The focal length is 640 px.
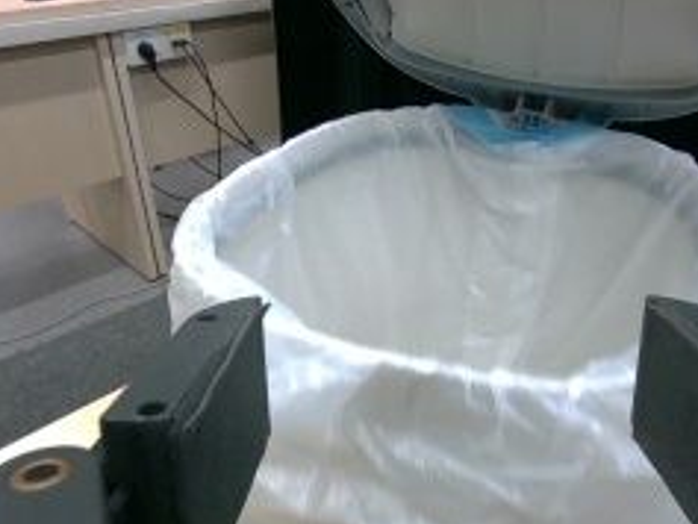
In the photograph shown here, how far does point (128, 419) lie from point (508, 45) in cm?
27.6

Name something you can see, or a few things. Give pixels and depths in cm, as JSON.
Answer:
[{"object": "white liner bag", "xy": [457, 384], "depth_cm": 15.5}, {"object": "lid", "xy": [575, 16], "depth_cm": 26.7}]

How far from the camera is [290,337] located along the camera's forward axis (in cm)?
17.1

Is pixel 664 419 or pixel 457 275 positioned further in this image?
pixel 457 275

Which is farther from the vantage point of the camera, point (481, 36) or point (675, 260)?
point (481, 36)

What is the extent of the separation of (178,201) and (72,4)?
2.506 ft

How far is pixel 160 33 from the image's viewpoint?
1.543 m

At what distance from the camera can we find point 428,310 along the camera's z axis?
0.369 meters

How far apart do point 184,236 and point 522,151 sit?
0.557 feet

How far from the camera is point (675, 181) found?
0.272 m

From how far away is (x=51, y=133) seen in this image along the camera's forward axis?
1.490 m

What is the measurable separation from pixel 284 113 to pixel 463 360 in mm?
1171

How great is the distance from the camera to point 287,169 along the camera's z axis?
0.287 metres

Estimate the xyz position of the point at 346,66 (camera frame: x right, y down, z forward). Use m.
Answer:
(-0.003, -0.357, 1.194)

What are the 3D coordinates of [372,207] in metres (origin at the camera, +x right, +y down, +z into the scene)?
(0.013, -0.029, 0.342)

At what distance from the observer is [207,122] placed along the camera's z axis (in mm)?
1730

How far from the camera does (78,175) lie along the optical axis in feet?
5.137

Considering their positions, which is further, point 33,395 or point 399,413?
point 33,395
